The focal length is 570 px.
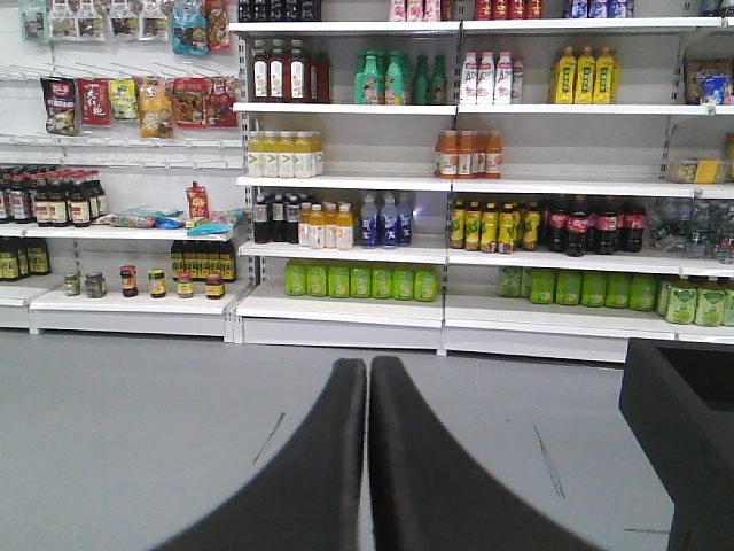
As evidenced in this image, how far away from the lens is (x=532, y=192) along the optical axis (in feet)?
7.251

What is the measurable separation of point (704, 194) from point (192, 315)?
2057mm

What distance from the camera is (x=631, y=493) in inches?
61.05

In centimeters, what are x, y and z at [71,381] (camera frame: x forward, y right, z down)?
(211.1, -107.4, 45.4)

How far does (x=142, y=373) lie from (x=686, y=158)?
91.18 inches

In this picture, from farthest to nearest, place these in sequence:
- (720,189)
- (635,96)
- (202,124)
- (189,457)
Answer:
1. (202,124)
2. (635,96)
3. (720,189)
4. (189,457)

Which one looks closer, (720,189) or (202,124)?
(720,189)

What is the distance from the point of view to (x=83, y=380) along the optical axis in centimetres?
211.2

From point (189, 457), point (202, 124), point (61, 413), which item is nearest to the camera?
point (189, 457)

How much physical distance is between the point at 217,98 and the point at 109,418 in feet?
4.600

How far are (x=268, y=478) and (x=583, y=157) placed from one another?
2.559 meters

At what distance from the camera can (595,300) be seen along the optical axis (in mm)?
2414

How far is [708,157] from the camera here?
92.38 inches

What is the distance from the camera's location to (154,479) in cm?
158.0

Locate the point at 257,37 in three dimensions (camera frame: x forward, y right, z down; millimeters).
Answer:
(2255, -421, -872)

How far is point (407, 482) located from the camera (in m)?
0.073

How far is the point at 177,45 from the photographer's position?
2481 mm

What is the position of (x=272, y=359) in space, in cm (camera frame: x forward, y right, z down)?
(228.1, -36.8, 40.8)

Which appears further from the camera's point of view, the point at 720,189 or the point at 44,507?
the point at 720,189

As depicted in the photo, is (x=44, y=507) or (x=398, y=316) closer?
(x=44, y=507)

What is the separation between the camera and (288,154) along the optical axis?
226.5 centimetres

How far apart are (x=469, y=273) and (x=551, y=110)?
81.8 cm

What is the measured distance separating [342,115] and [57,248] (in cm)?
155.8
